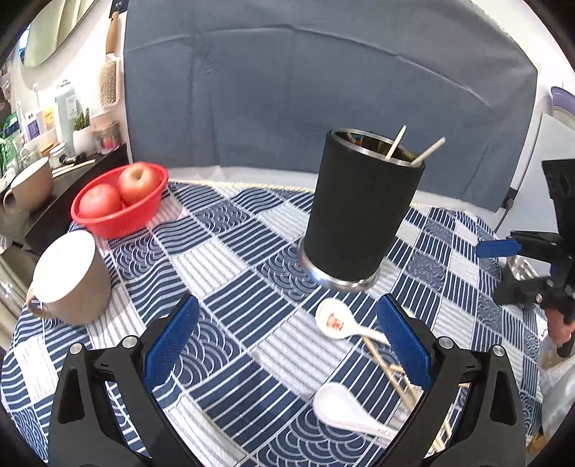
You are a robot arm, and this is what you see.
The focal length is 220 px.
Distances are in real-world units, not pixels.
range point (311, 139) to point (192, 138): 257 millimeters
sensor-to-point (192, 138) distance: 417 millimeters
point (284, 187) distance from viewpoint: 426 millimeters
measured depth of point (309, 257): 266 millimeters
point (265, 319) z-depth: 214 millimeters
